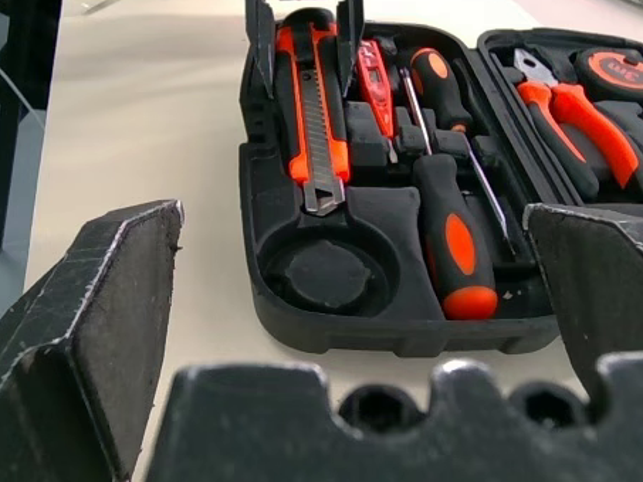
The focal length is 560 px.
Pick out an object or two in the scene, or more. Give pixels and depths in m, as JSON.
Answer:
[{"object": "orange-and-black utility knife", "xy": [312, 107], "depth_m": 0.293}]

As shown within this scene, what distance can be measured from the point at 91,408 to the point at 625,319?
0.066m

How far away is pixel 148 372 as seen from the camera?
8.0 centimetres

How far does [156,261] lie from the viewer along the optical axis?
8.8cm

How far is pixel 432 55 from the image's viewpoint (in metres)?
0.361

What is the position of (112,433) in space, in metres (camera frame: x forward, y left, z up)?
(0.067, 0.024, -0.022)

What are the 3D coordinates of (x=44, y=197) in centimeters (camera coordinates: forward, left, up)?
(28.2, 14.0, 2.2)

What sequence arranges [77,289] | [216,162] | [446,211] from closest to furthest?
[77,289] < [446,211] < [216,162]

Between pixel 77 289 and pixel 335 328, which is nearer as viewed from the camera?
pixel 77 289

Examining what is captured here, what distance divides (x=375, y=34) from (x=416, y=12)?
117mm

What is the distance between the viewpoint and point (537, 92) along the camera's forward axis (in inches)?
13.22

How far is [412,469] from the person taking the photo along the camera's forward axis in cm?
4.5

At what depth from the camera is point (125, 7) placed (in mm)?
428

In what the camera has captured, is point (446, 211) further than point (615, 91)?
No

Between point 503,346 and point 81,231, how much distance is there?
0.637 feet

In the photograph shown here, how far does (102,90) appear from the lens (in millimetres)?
350

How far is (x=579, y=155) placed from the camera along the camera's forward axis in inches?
11.65

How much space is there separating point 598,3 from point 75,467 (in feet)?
1.985
